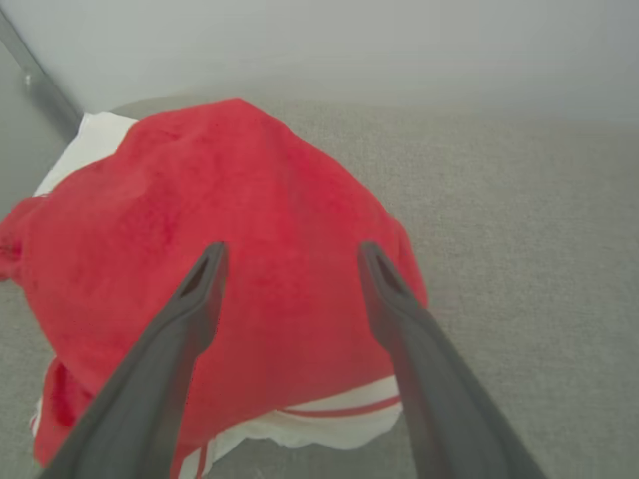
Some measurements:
Range to the surface at column 244, row 272? Tell me briefly.
Roughly 140 mm from the viewpoint.
Can you tell if the grey strip at column 26, row 74 is more than 710 mm away from the camera? True or false?
false
What's the 3D distance the red mound at column 229, row 199 to the grey strip at column 26, row 74? Tell me briefly.
~534 mm
Is the camera more than 400 mm away from the surface at column 468, row 299? True or false?
false
